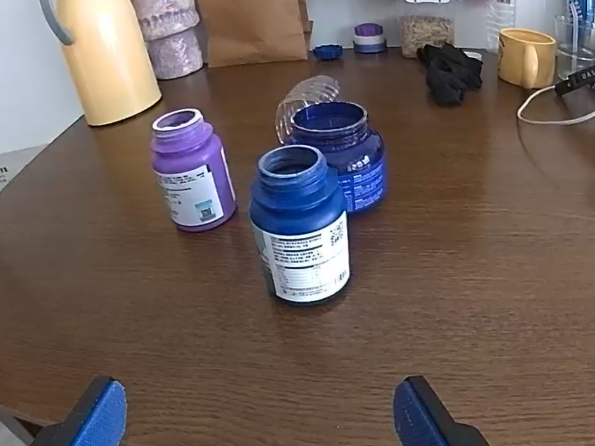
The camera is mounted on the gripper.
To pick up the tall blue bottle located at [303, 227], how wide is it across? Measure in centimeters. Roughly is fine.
approximately 6 centimeters
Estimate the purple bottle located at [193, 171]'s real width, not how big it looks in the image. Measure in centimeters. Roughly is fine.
approximately 6 centimeters
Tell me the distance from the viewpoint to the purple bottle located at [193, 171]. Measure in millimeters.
approximately 351 millimeters
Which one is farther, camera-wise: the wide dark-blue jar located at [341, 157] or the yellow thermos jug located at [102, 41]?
the yellow thermos jug
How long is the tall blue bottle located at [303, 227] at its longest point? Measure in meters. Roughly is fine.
approximately 0.11 meters
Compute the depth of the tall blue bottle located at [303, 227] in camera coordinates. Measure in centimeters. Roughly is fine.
approximately 26 centimeters
